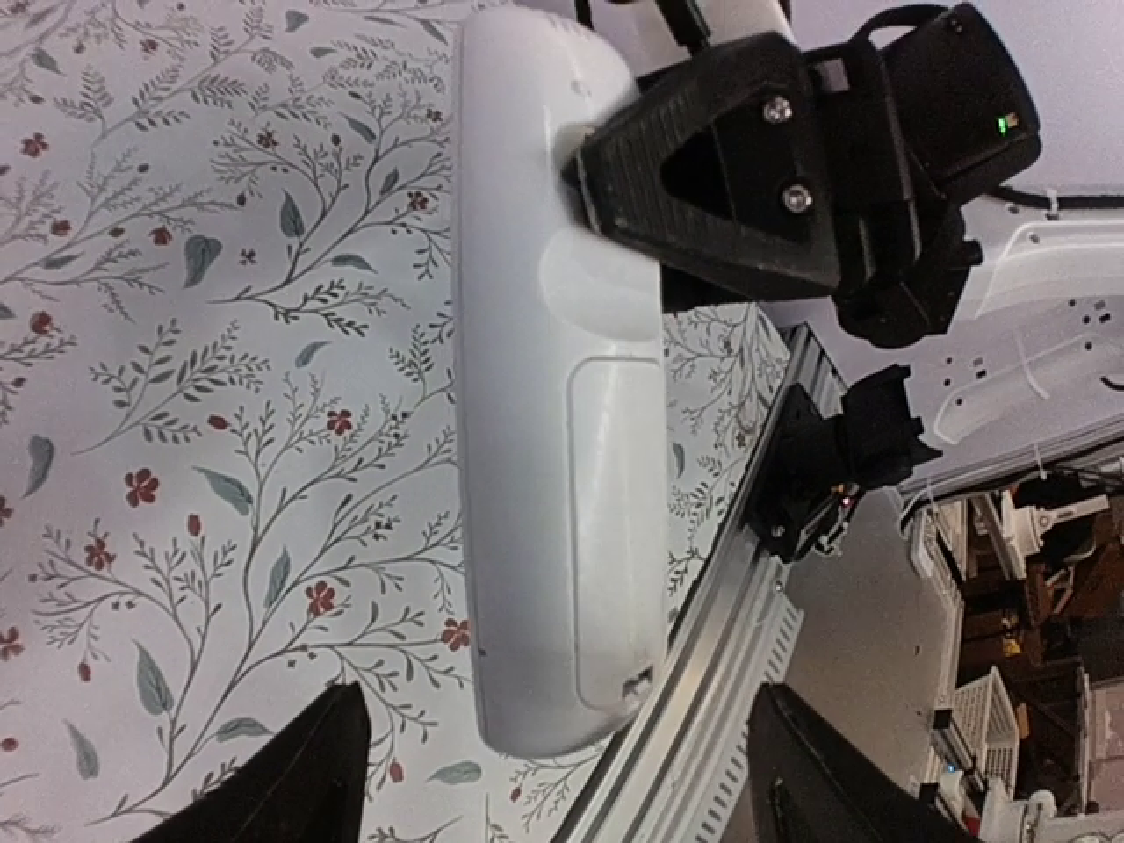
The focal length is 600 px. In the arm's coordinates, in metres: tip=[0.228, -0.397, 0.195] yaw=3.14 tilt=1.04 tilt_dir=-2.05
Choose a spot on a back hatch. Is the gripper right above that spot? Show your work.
Back hatch: pixel (598, 510)
Going straight down, the gripper lands at: (559, 722)
Offset right in the picture ≈ -0.005 m (as if seen from straight overhead; perspective puts the point's pixel right of the landing spot)
Offset up in the picture ≈ 0.035 m
Picture right, in the arm's axes = (cos(yaw), sin(yaw)) = (cos(3.14), sin(3.14)) = (-1.000, 0.002)
Picture up, in the arm's axes = (-sin(yaw), cos(yaw)) = (-0.002, -1.000)
Move = offset right · picture right + offset up · picture up = -0.005 · (-1.000, 0.002) + 0.035 · (-0.002, -1.000) = (0.005, -0.035) m
Target = tip + move = (0.228, -0.397) + (0.005, -0.035) = (0.233, -0.432) m
Distance to move = √(0.005² + (-0.035)²) = 0.035 m
Lined up (within 0.02 m)? 0.035 ≥ 0.02, so no
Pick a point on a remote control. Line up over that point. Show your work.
Remote control: pixel (562, 439)
Going straight down, the gripper lands at: (559, 722)
Offset right in the picture ≈ -0.013 m
Offset up in the picture ≈ 0.044 m
Picture right, in the arm's axes = (cos(yaw), sin(yaw)) = (cos(3.14), sin(3.14)) = (-1.000, 0.002)
Picture up, in the arm's axes = (-sin(yaw), cos(yaw)) = (-0.002, -1.000)
Move = offset right · picture right + offset up · picture up = -0.013 · (-1.000, 0.002) + 0.044 · (-0.002, -1.000) = (0.013, -0.044) m
Target = tip + move = (0.228, -0.397) + (0.013, -0.044) = (0.241, -0.441) m
Distance to move = √(0.013² + (-0.044)²) = 0.046 m
Lined up already (within 0.02 m)? 0.046 ≥ 0.02, so no
